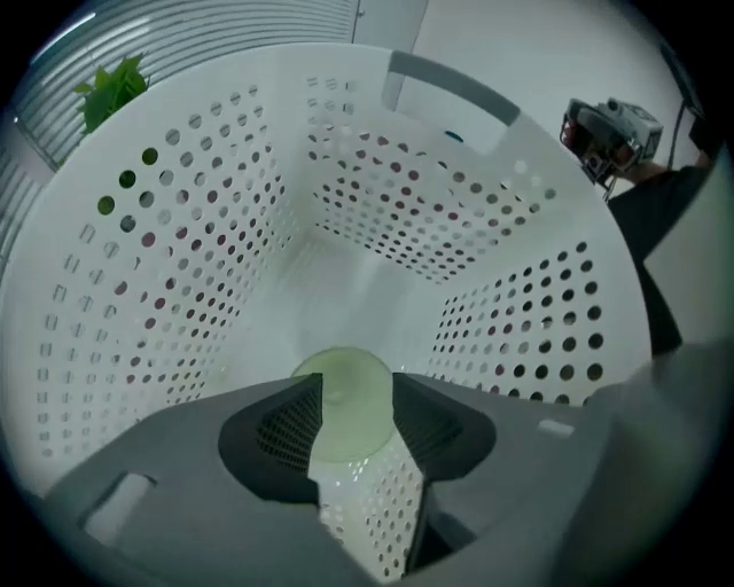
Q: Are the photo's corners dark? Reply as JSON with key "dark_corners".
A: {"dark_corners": true}
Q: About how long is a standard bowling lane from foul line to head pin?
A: About 18 metres (60 feet)
Q: The basket floor near column 345, row 288 or the spot at column 459, row 172, which one's closer? Answer in JSON.
A: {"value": "spot at column 459, row 172"}
Q: Under 6 inches from the camera, the spot at column 288, row 310? Answer in JSON.
A: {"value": false}
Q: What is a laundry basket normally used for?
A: Holding or carrying clothes
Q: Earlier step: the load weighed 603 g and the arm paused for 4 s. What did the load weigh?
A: 603 g
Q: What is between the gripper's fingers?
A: A pale green, rounded object is visible between the gripper's fingers.
